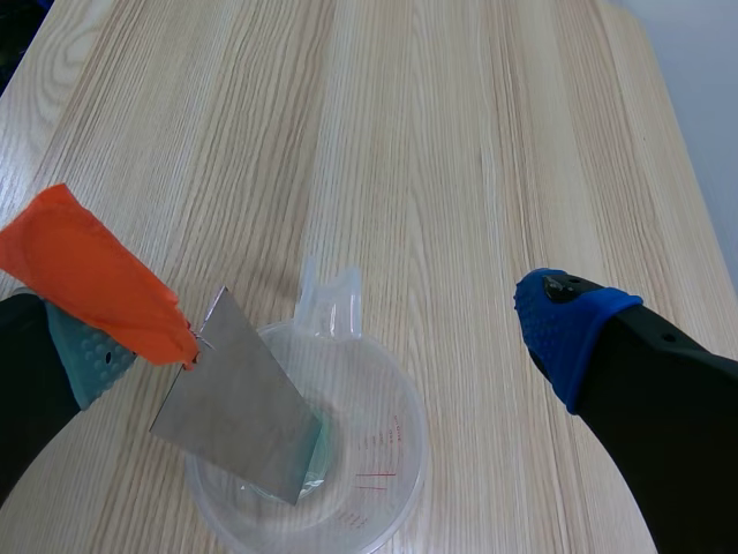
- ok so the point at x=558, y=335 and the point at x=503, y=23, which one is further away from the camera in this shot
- the point at x=503, y=23
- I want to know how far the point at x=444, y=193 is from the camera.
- 0.356m
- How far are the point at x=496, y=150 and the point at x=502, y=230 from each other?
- 0.081m
